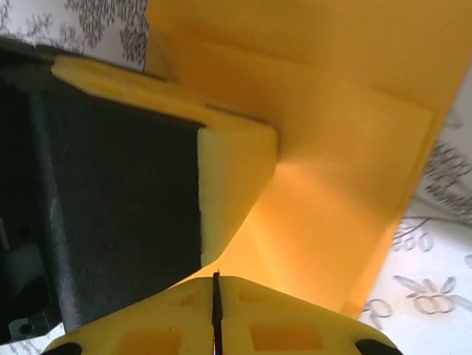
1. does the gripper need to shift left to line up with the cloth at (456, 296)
no
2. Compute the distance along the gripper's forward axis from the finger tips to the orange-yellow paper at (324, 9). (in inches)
approx. 1.6 in
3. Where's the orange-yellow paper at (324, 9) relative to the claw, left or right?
right
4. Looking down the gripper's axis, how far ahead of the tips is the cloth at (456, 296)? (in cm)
approx. 0.6 cm
